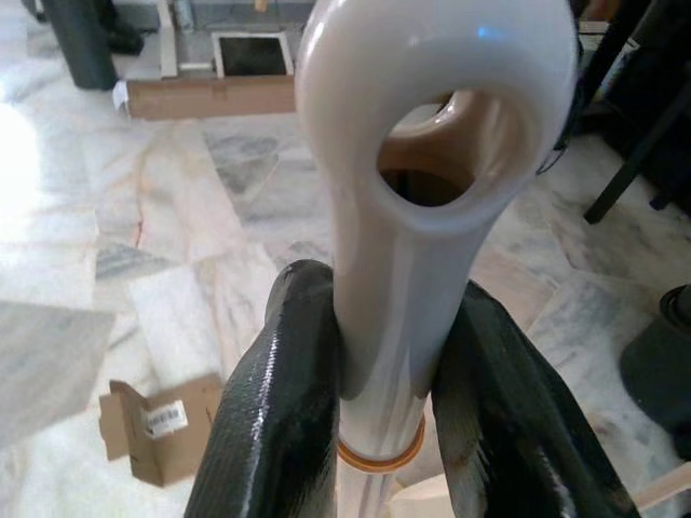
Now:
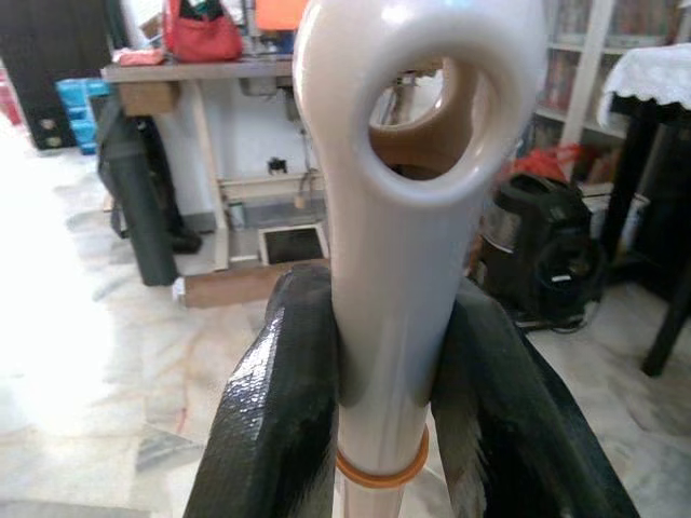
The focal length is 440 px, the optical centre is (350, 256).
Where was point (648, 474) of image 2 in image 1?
[567, 302]
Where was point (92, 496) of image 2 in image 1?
[53, 299]
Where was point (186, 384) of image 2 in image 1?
[139, 199]
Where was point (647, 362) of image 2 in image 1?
[590, 210]
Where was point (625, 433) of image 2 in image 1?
[558, 269]
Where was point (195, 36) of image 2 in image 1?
out of view
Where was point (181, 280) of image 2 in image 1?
[123, 85]
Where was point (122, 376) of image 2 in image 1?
[65, 186]
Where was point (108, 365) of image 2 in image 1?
[48, 174]
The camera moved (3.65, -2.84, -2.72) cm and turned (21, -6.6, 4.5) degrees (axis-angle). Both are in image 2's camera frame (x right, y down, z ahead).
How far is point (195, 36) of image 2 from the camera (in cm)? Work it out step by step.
In image 1: out of view, so can't triangulate
Depth ≈ 117.9 cm
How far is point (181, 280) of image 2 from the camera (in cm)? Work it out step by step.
In image 1: (123, 85)
Lens distortion: small
Corrected for the turn = (123, 85) rotated by (-21, 6.6, -4.5) degrees = (190, 272)
Parallax in x = 190 - 181 = 9 px, too small to triangulate
Depth ≈ 137.5 cm
